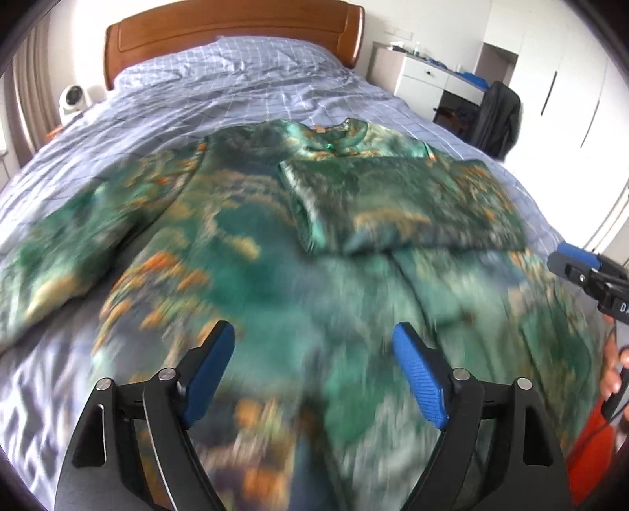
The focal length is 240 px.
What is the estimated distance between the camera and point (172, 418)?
5.0 centimetres

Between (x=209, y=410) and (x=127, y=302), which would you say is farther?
(x=127, y=302)

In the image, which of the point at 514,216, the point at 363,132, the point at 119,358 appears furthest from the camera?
the point at 363,132

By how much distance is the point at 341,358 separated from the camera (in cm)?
14.5

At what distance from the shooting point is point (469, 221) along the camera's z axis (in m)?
0.250

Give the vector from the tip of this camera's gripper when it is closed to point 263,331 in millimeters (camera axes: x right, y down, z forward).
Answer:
(-33, 11, 22)

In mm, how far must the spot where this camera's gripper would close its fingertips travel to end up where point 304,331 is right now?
28

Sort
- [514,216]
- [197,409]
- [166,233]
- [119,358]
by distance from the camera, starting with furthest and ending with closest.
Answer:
[514,216]
[166,233]
[119,358]
[197,409]

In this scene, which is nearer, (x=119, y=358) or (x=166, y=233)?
(x=119, y=358)

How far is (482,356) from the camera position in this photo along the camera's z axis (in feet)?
0.487

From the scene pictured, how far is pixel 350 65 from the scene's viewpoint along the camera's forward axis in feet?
4.360

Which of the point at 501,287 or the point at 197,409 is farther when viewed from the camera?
the point at 501,287

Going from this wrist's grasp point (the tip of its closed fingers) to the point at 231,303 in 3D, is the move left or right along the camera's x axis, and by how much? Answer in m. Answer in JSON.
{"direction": "left", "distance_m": 0.058}

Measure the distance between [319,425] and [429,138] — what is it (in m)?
0.603

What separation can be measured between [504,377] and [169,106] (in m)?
0.863

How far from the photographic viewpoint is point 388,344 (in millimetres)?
152

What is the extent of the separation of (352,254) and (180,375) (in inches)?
6.59

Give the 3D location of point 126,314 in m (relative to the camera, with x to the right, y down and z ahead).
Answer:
(-0.137, 0.039, 0.136)

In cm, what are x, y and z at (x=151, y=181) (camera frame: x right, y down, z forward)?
(-18.8, -9.1, 22.4)

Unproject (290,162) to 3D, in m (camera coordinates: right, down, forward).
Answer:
(-0.027, -0.112, 0.260)

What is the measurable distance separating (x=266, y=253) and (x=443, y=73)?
1.921 m

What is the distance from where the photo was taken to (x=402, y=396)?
0.130 metres

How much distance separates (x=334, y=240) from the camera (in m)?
0.204

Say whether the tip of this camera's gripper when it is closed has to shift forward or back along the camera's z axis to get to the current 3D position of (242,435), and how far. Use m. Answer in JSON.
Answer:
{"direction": "back", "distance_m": 0.023}

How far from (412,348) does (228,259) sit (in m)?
0.150

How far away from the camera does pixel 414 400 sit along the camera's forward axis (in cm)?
12.7

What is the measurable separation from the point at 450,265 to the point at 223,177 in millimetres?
263
